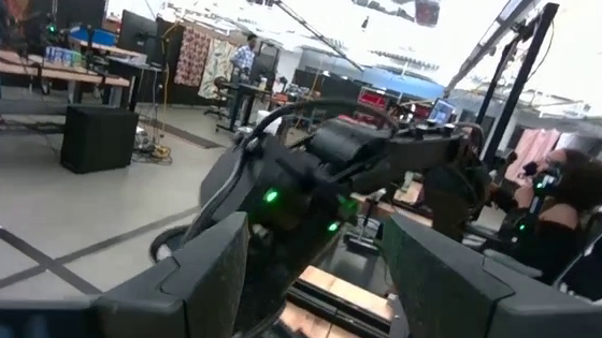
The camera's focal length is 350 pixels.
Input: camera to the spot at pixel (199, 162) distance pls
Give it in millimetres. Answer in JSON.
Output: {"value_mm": 4339}
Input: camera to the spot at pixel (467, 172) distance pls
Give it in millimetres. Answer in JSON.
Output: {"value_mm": 454}
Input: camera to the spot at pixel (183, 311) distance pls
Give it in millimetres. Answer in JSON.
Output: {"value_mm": 55}
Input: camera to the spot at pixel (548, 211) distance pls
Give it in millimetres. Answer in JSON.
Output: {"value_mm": 1529}
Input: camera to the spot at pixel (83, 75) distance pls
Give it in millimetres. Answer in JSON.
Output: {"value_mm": 3051}
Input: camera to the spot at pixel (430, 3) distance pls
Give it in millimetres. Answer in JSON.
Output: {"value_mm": 4568}
